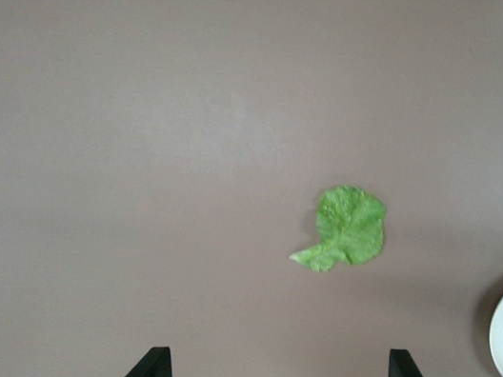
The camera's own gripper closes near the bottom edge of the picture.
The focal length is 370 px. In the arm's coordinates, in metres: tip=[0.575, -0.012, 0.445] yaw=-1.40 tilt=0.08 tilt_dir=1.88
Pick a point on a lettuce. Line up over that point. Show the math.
Lettuce: pixel (347, 228)
Where the gripper would land: (319, 240)
Error right in the picture ≈ 0.046 m
Error up in the picture ≈ 0.021 m
Picture right, in the arm's axes = (cos(yaw), sin(yaw)) = (cos(-1.40), sin(-1.40)) = (0.170, -0.985)
Picture up, in the arm's axes = (-sin(yaw), cos(yaw)) = (0.985, 0.170)
Move = error right × picture right + error up × picture up = 0.046 × (0.170, -0.985) + 0.021 × (0.985, 0.170) = (0.029, -0.042) m
New position = tip + move = (0.575, -0.012) + (0.029, -0.042) = (0.604, -0.054) m
Distance to move = √(0.029² + (-0.042)²) = 0.051 m
Lined up already (within 0.02 m)? 0.051 ≥ 0.02, so no
